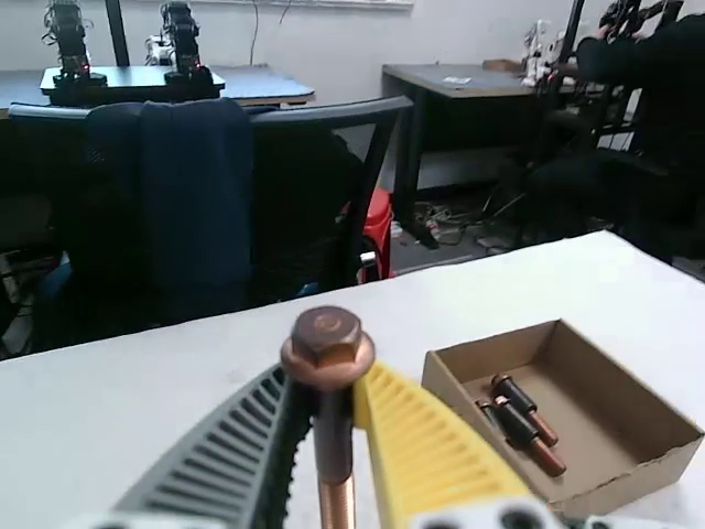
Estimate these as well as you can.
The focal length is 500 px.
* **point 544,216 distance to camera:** 1896 millimetres.
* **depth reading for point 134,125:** 520 millimetres.
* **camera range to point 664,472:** 357 millimetres.
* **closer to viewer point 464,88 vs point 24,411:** Point 24,411.
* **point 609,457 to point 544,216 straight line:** 1629 millimetres.
